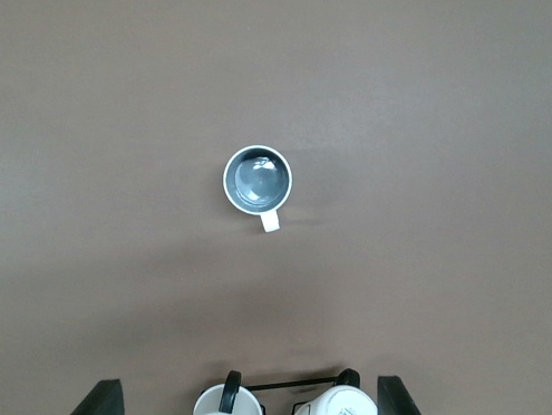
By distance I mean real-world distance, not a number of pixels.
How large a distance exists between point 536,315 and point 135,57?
0.683m

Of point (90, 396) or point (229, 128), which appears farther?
point (229, 128)

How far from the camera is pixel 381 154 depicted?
607 millimetres

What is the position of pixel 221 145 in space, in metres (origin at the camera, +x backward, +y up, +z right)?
(-0.612, 0.086, -0.077)

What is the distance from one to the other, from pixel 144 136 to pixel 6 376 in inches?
16.59

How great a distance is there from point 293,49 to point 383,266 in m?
0.328

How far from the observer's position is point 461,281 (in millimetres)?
617

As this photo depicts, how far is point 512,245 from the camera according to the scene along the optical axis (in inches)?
24.08

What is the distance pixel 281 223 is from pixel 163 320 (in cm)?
22.7

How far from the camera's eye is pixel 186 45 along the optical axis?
23.73 inches

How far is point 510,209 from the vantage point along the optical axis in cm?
60.8

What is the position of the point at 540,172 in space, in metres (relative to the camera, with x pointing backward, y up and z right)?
(-0.604, 0.049, 0.373)

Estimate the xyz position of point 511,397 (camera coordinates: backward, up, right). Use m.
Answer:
(-0.628, -0.286, 0.354)

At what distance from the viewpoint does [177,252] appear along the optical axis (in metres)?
0.623

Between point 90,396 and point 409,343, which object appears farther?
point 409,343

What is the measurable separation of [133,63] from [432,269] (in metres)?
0.512

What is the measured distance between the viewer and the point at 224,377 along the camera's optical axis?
636mm

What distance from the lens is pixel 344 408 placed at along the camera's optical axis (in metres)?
0.496

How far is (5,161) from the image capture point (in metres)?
0.618

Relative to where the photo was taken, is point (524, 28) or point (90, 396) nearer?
point (90, 396)

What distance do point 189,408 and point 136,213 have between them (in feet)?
1.001
